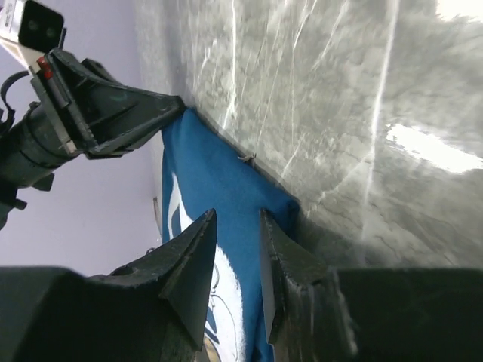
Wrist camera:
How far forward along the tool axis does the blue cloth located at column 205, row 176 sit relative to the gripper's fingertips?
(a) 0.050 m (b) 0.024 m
a
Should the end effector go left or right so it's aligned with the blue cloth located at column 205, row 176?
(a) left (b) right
a
